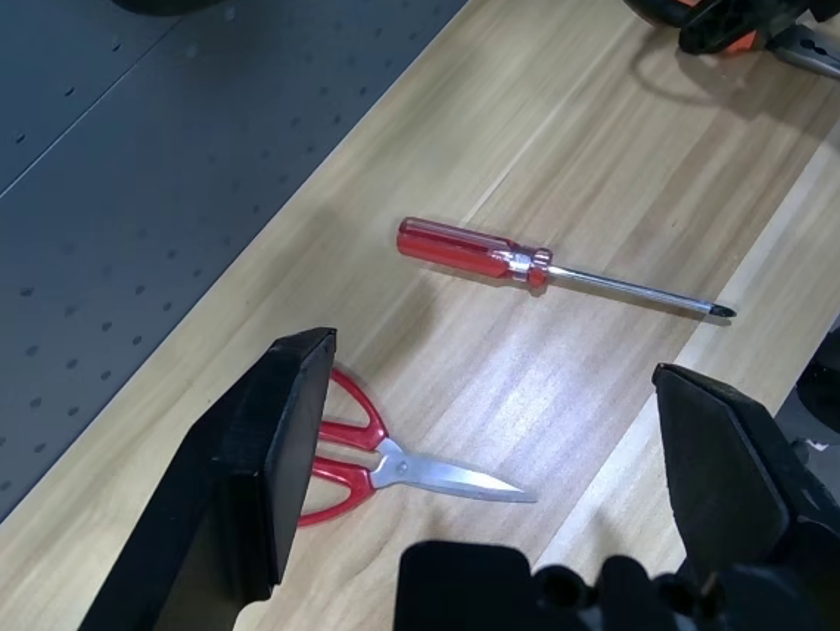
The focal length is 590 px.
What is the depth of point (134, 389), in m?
0.34
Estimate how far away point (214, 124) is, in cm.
27.2
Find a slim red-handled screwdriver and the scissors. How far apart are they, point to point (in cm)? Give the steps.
Slim red-handled screwdriver: pixel (484, 254), depth ≈ 31.4 cm
Scissors: pixel (398, 468), depth ≈ 30.1 cm
Offset in the image plane ≈ 12.1 cm
Depth offset = 31.4 − 30.1 = 1.3 cm
Distance = √(offset in the image plane² + depth offset²) = √(12.1² + 1.3²) = 12.2 cm
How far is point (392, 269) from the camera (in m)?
0.34
